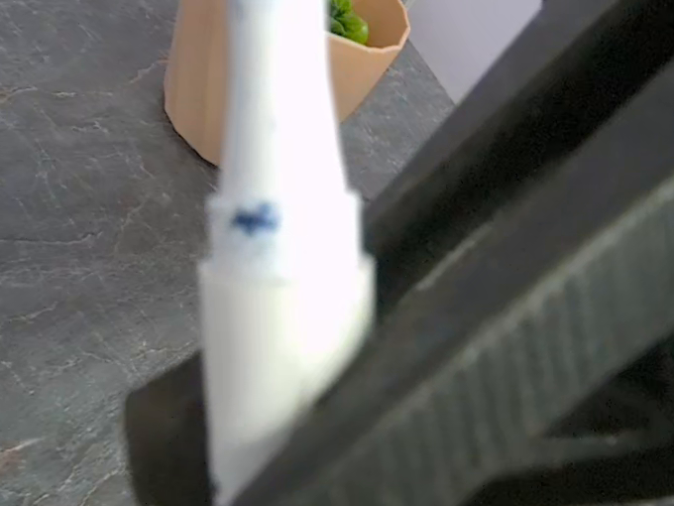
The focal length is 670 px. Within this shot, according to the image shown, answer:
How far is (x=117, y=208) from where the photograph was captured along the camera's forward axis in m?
0.381

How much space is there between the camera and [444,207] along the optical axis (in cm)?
6.8

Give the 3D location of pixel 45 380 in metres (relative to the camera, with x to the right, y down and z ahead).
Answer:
(-0.133, 0.055, 0.297)

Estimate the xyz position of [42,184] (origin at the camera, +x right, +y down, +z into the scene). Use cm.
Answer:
(-16.1, -3.4, 36.4)

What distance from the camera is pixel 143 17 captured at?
507mm

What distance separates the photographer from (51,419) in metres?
0.287

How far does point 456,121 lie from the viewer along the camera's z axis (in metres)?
0.075

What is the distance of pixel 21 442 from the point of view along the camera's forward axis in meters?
0.274

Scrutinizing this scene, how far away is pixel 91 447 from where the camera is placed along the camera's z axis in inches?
11.35

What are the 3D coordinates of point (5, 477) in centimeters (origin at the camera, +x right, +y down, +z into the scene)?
(-13.6, 8.6, 26.3)

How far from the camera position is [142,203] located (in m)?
0.393

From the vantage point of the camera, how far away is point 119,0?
0.504 m

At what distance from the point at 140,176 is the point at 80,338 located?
120mm
